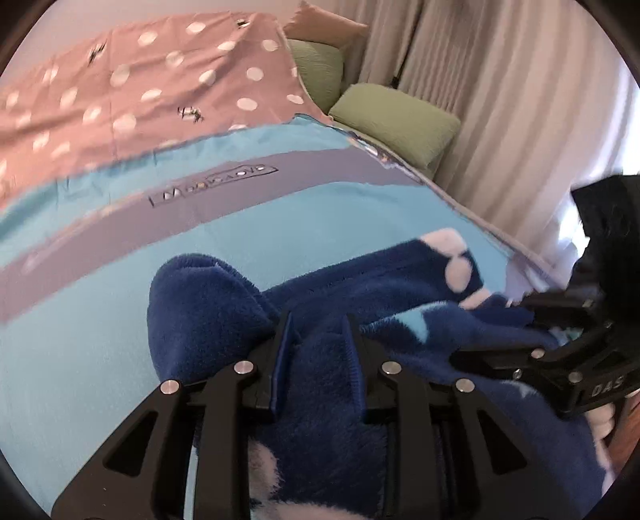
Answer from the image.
Seen from the camera, the dark blue fleece garment at pixel <327, 380> lies at a depth of 8.6 cm.
The 3D distance between the dark blue fleece garment at pixel <327, 380> and the spot at pixel <515, 217> comes to 117.2 cm.
The spot at pixel <441, 132> lies at roughly 74.2 cm from the camera.
Checking the spot at pixel <237, 110> against the spot at pixel <457, 102>, the farther from the camera turns out to be the spot at pixel <457, 102>.
The depth of the pink polka-dot cover at pixel <139, 88> is 47.0 cm.
The image puts the spot at pixel <316, 219> at a depth of 23.8 cm.
The range from the camera to the spot at pixel <274, 230> is 21.2 cm.
The spot at pixel <515, 217> appears at a camera distance of 82.1 cm.
